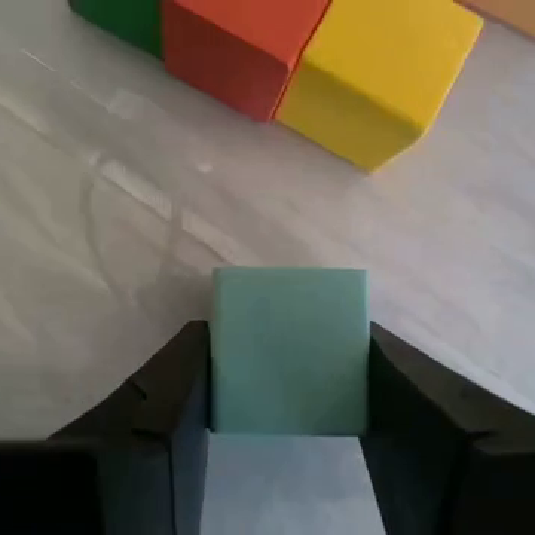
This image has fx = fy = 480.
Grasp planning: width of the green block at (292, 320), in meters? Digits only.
0.029

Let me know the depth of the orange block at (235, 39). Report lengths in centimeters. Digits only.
10.0

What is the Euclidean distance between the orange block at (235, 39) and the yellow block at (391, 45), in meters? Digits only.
0.033

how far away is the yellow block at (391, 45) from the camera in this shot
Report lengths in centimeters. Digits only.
10.2

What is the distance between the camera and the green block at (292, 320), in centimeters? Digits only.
9.2

